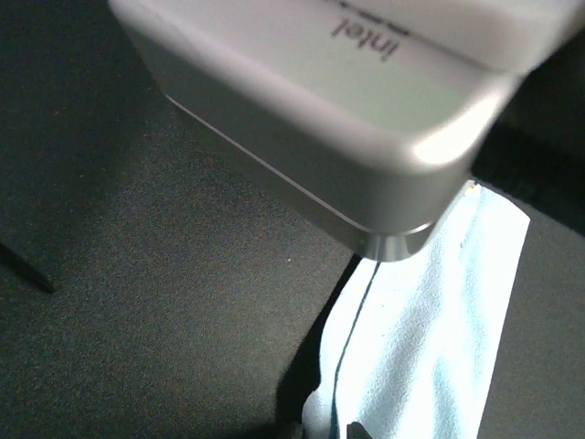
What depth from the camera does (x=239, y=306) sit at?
0.113 meters

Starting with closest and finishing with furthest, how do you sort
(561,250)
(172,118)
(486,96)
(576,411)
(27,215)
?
(486,96), (27,215), (172,118), (576,411), (561,250)

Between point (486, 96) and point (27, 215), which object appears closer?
point (486, 96)

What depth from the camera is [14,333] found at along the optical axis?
0.092 m

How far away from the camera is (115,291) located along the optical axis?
0.102 metres

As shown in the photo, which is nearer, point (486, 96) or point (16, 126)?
point (486, 96)

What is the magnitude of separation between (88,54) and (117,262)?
58mm

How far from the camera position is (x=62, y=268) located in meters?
0.099

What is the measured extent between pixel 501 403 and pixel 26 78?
0.185 metres

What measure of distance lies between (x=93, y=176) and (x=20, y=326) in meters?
0.039

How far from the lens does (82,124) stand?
0.109 metres

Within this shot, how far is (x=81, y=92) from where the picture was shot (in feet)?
0.364

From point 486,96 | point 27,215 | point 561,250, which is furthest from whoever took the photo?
point 561,250

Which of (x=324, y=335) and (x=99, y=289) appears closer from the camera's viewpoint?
(x=99, y=289)

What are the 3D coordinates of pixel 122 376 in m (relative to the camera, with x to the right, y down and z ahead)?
(-0.041, 0.038, 0.098)

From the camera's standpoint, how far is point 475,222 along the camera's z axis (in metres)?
0.158

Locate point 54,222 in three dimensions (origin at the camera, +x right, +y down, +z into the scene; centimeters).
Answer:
(-5.7, 0.1, 10.1)

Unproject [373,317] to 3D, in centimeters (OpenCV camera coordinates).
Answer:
(2.7, 3.2, 12.9)

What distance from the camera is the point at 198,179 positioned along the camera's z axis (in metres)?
0.118

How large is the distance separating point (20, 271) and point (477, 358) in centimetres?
14.2

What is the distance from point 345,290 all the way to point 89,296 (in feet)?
0.237

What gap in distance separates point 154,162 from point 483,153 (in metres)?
0.100

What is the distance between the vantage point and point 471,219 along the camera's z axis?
0.158 meters
